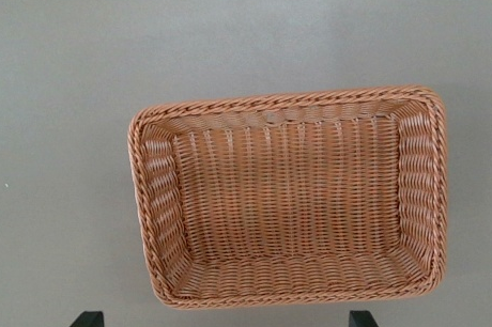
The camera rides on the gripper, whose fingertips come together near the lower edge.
Q1. Check whether the brown basket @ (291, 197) lies right of the TCP.
[a] Yes
[b] No
A1. a

Q2. What is the depth value of the brown basket?
[a] 97.0 cm
[b] 50.9 cm
A2. b

